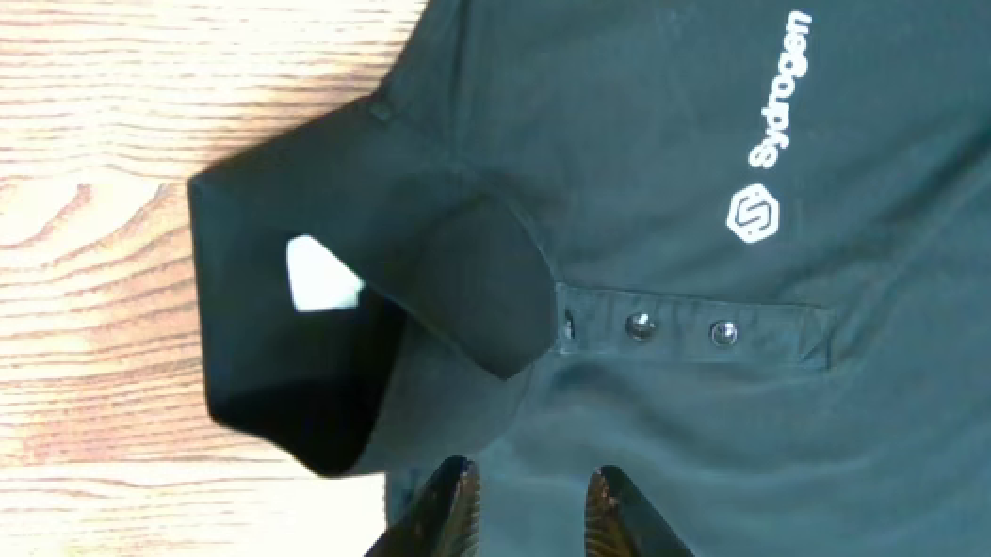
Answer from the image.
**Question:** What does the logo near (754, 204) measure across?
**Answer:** The true width of the logo near (754, 204) is 0.025 metres.

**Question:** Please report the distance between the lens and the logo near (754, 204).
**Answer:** The distance from the camera to the logo near (754, 204) is 0.266 metres.

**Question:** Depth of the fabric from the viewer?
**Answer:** Seen from the camera, the fabric lies at a depth of 0.263 metres.

